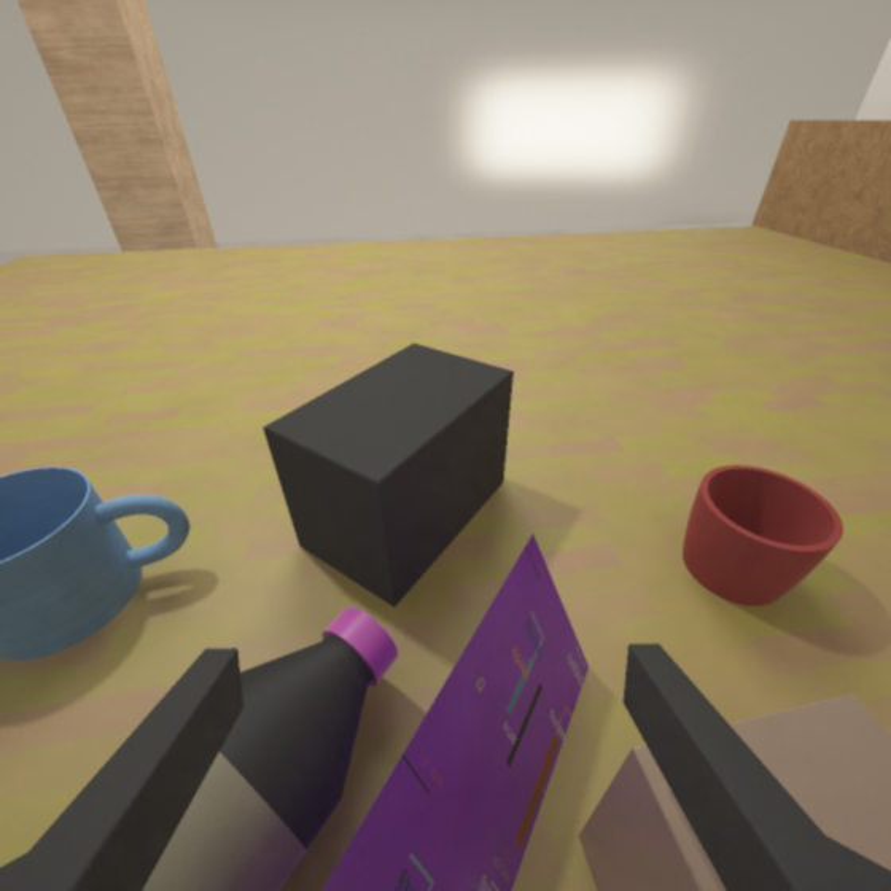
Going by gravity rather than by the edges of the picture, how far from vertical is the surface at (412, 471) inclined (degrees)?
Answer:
0°
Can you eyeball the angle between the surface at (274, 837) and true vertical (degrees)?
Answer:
29°
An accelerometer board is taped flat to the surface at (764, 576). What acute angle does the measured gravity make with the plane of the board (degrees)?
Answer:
6°
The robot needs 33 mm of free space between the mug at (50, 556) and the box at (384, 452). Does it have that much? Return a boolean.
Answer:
True
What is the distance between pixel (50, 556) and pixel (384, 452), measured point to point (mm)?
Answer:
152 mm
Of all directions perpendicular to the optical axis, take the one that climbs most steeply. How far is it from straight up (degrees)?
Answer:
37°
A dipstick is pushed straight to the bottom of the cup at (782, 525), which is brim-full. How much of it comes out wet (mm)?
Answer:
41 mm
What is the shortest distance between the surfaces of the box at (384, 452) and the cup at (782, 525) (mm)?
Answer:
110 mm
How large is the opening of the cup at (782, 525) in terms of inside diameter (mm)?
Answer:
54 mm
